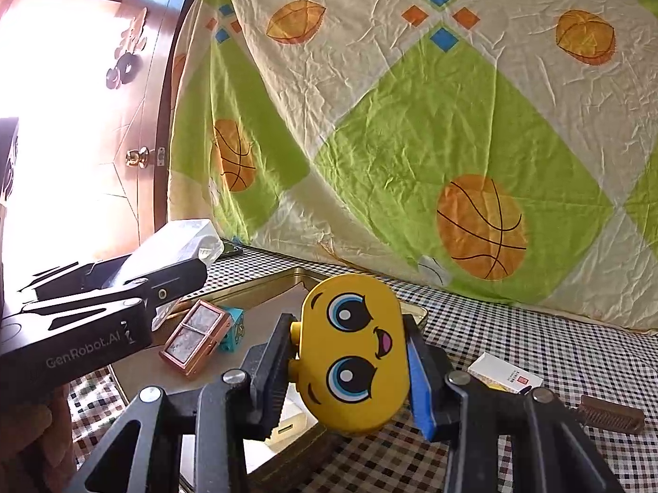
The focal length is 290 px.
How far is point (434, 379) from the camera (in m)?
0.076
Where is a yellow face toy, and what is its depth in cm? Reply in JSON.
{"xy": [353, 351], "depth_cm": 9.4}
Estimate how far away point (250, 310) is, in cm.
33.7
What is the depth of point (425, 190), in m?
0.435
